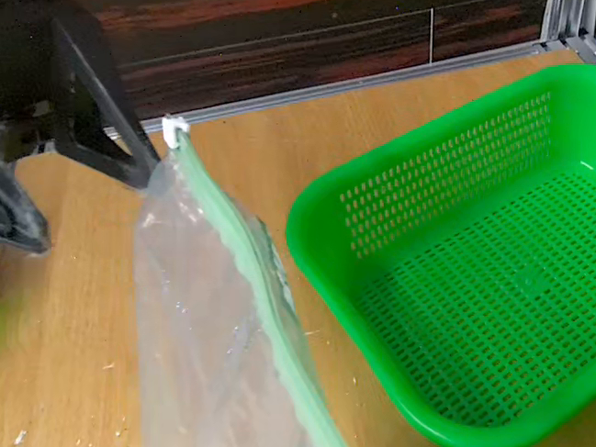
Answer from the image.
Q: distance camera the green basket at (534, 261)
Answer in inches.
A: 21.7 in
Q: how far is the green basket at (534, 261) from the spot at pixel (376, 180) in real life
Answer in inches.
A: 6.5 in
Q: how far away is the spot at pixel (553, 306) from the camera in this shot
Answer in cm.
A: 51.4 cm
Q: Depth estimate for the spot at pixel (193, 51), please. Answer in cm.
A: 80.9 cm
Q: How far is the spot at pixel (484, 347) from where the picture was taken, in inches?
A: 19.7 in
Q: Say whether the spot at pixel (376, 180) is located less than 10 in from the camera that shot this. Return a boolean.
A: false
